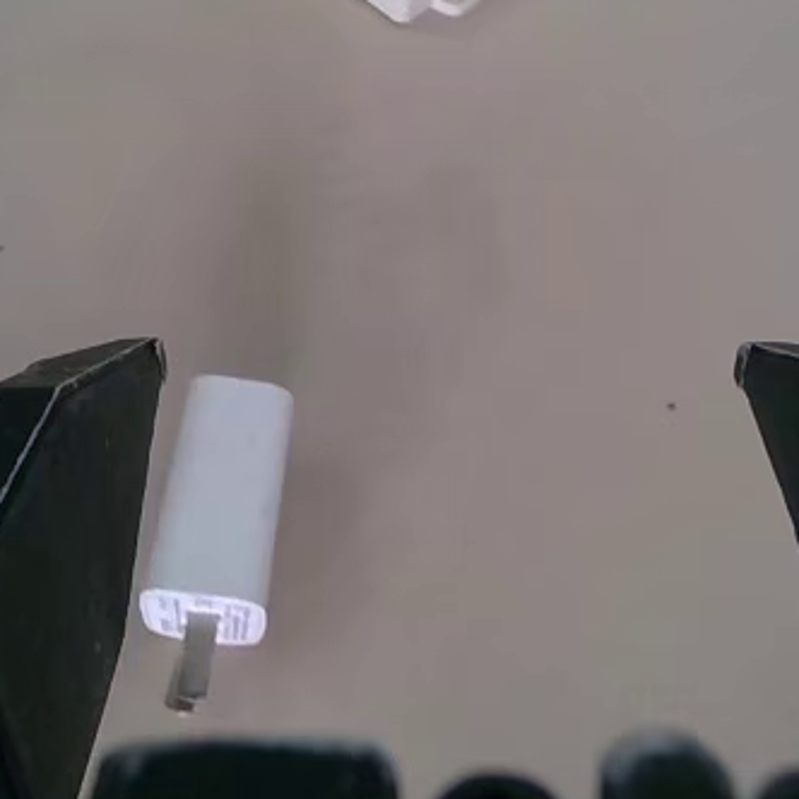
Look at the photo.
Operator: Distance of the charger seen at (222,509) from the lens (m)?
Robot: I'd say 0.178 metres.
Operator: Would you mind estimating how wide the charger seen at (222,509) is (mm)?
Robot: 21 millimetres, roughly.
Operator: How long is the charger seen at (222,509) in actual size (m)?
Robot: 0.062 metres.
